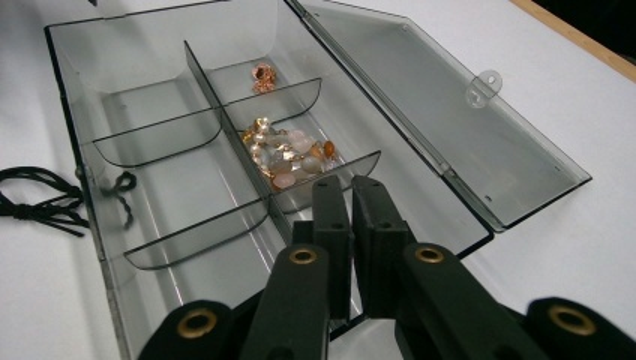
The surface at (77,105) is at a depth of 5.6 inches.
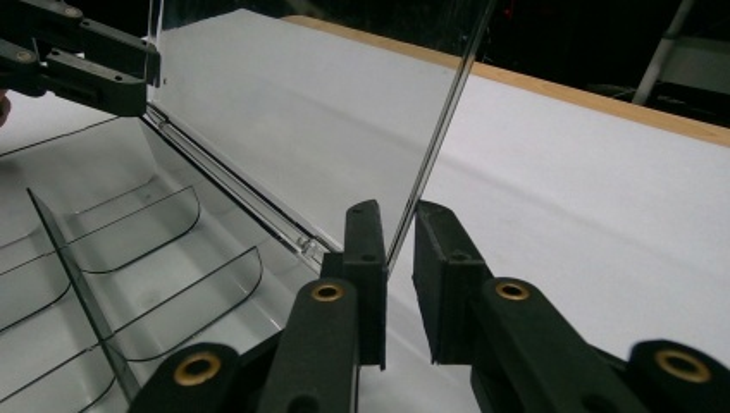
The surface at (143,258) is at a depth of 7.1 inches.
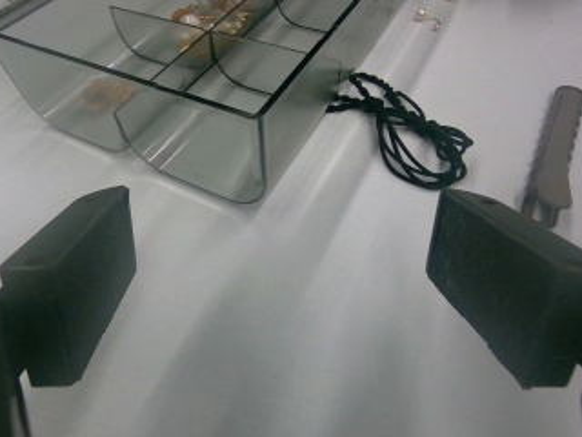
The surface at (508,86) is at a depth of 7.3 inches.
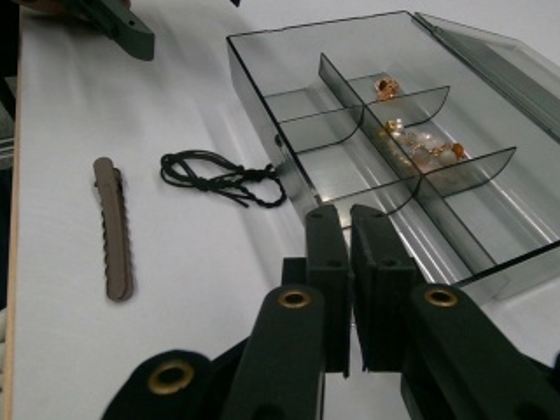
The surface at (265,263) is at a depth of 7.0 inches.
